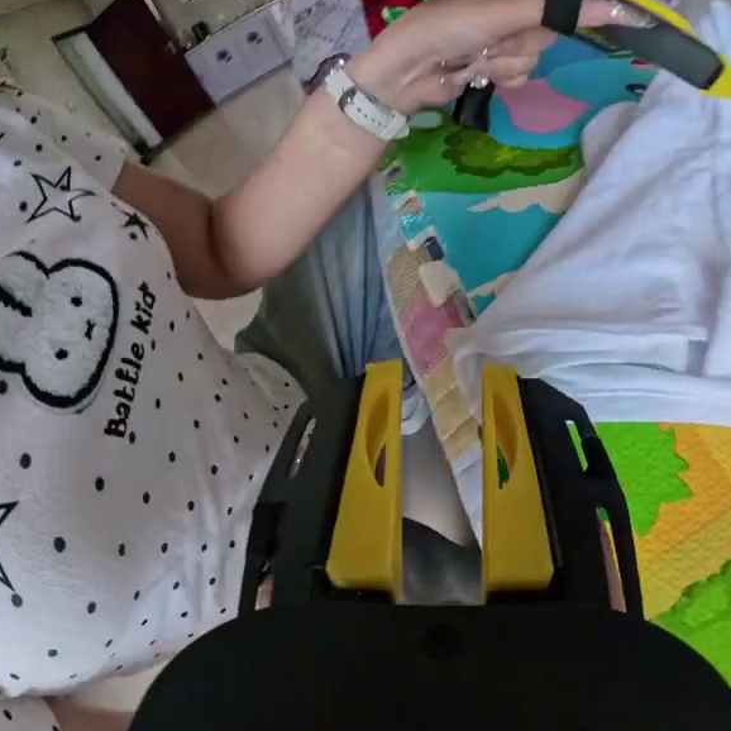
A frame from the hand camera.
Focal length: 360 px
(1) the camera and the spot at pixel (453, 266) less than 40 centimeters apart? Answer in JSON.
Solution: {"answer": true}
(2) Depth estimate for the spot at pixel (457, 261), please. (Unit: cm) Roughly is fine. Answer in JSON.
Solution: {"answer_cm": 23}
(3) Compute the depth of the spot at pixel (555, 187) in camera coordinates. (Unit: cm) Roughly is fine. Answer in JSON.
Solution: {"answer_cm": 22}
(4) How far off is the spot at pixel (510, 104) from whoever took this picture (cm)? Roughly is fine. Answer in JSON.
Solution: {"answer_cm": 28}
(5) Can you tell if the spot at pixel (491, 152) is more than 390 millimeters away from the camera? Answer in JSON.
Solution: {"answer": false}
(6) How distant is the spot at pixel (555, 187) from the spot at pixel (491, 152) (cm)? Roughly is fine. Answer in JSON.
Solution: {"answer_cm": 8}
